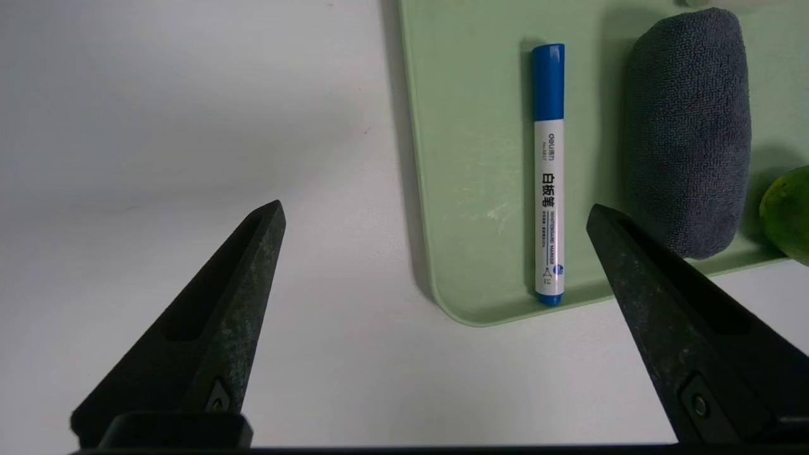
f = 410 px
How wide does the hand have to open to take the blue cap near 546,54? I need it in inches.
~0.6in
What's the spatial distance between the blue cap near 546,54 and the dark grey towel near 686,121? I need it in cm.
~7.8cm
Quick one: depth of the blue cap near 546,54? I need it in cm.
~20.7cm
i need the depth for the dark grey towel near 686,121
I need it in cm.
~20.3cm
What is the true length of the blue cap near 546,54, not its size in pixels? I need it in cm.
~3.7cm
